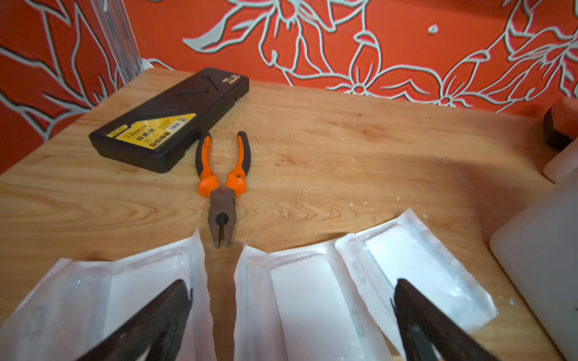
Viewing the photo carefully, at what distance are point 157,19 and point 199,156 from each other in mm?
343

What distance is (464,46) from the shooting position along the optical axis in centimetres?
44.0

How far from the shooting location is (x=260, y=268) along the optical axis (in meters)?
0.158

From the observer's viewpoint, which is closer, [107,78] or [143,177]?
[143,177]

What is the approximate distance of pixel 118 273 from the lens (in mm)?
151

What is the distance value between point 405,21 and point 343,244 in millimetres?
452

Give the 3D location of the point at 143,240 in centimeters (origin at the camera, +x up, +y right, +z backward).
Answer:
(-5.3, -12.7, -17.2)

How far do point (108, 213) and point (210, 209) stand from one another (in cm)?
9.5

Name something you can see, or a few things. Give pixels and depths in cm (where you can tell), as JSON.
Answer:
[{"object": "black case", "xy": [169, 120], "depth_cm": 25.7}, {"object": "pliers", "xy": [222, 190]}]

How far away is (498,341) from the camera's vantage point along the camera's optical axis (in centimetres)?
15.5

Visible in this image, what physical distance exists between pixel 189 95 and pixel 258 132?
0.118 meters

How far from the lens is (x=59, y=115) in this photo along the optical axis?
1.020ft

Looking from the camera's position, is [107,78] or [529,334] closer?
[529,334]

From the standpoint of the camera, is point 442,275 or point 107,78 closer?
point 442,275

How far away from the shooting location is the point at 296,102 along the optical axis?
1.291 feet

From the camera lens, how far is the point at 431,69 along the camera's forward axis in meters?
0.466

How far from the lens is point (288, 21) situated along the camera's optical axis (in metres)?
0.397

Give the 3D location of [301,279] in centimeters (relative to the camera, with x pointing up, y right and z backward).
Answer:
(-7.9, 0.7, -16.2)
